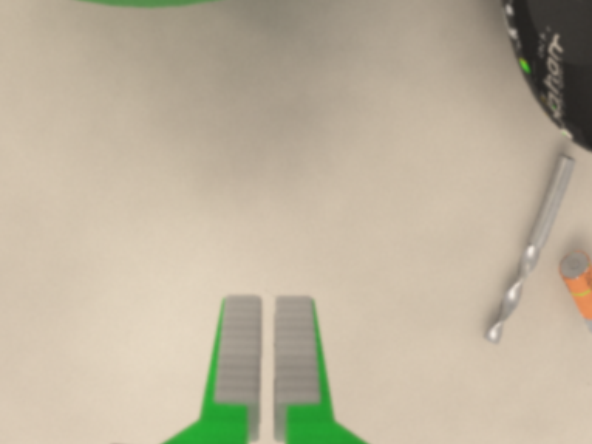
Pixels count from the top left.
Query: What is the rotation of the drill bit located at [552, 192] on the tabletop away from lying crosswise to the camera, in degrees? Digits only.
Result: 76
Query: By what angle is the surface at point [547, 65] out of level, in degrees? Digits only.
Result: 34
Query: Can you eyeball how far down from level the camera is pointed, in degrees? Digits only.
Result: 64
